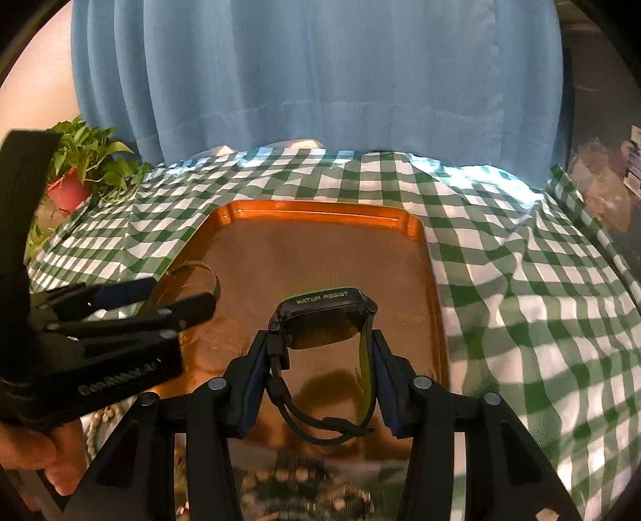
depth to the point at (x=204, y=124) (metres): 0.461
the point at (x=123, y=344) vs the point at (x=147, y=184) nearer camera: point at (x=123, y=344)
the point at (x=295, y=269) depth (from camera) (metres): 0.231
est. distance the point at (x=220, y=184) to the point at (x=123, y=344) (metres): 0.390
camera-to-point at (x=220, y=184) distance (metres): 0.395
